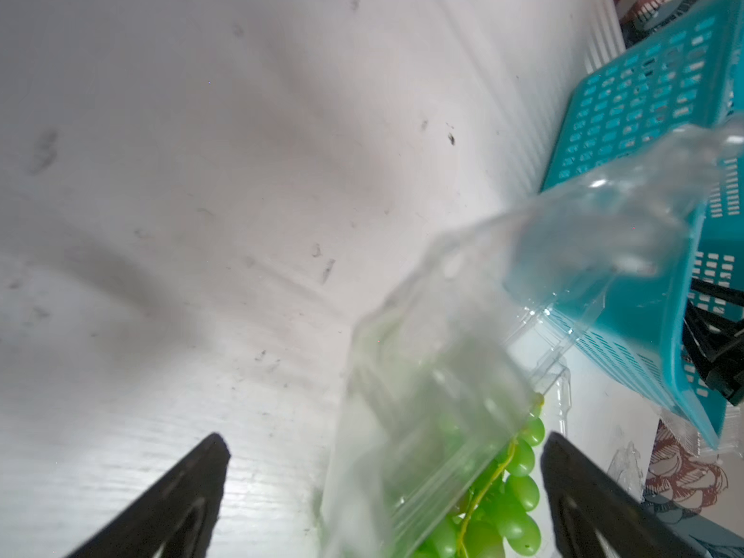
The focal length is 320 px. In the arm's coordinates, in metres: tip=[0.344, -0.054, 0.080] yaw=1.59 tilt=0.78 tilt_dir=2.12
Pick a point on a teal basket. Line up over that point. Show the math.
Teal basket: at (686, 77)
Spot straight below the gripper: (288, 373)
Gap right in the image ≈ 0.221 m
Gap up in the image ≈ 0.147 m
Image right, in the arm's axes = (cos(yaw), sin(yaw)) = (cos(1.59), sin(1.59)) = (-0.019, 1.000)
Image up, in the arm's axes = (-sin(yaw), cos(yaw)) = (-1.000, -0.019)
Move = gap right · image right + gap up · image up = 0.221 · (-0.019, 1.000) + 0.147 · (-1.000, -0.019) = (-0.151, 0.218) m
New position = tip + move = (0.344, -0.054) + (-0.151, 0.218) = (0.193, 0.164) m
Distance to move = √((-0.151)² + 0.218²) = 0.265 m
Lined up already (within 0.02 m)? 0.265 ≥ 0.02, so no
